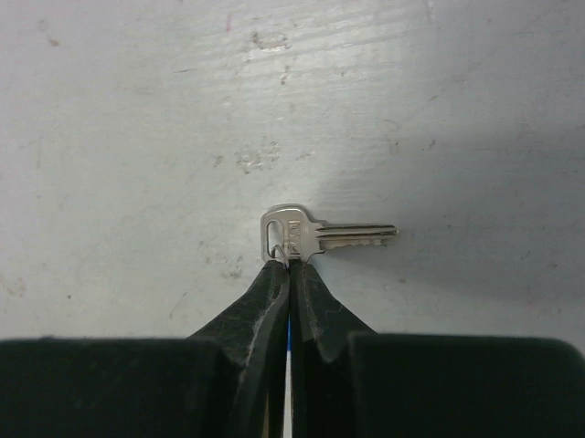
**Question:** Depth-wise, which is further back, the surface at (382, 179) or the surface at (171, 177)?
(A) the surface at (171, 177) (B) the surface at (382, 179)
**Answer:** A

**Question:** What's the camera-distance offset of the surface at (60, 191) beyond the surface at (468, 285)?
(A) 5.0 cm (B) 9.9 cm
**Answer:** A

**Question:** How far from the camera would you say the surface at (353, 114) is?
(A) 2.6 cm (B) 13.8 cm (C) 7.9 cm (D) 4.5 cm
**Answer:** B

